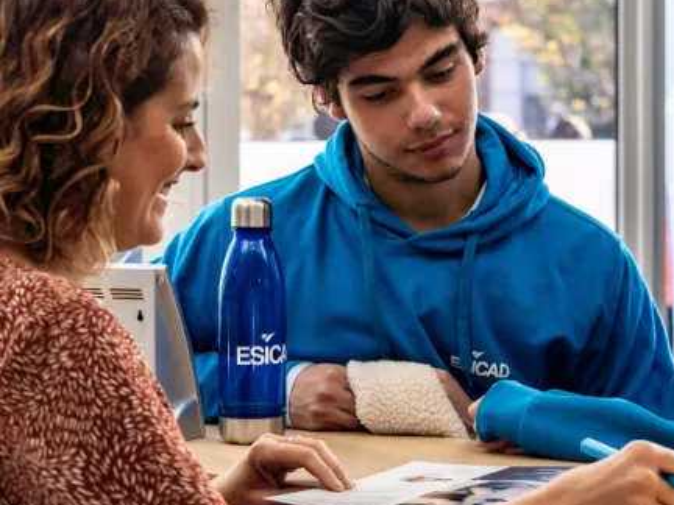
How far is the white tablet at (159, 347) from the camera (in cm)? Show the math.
Endpoints: (97, 273), (204, 435)
Actual size ≈ 28.1 cm
Size in the image = √((204 − 97)² + (435 − 273)²) = 194 px
Focal length ≈ 1320 px
Distance from the camera = focal length × actual size ÷ size in the image = 1320 × 28.1 ÷ 194 = 191.2 cm
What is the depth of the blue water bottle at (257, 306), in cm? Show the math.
Endpoints: (251, 197), (251, 443)
Actual size ≈ 34.4 cm
Size in the image = 443 − 197 = 246 px
Distance from the camera = focal length × actual size ÷ size in the image = 1320 × 34.4 ÷ 246 = 184.6 cm
